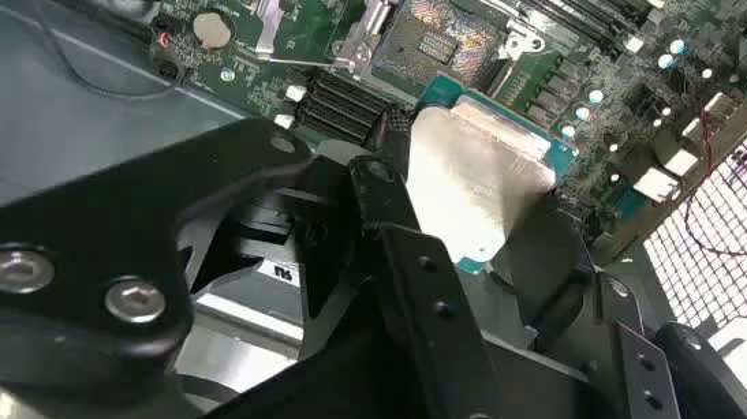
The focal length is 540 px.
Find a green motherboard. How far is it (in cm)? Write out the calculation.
Position in the image: (590, 3)
Edges: (154, 58), (738, 58)
Size in the image = 738 − 154 = 584 px
Real size ≈ 32.9 cm
Distance = focal length × real size / size in the image = 540 × 32.9 / 584 = 30.4 cm
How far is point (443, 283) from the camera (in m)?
0.083
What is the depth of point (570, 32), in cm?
29.5
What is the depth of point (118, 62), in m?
0.303
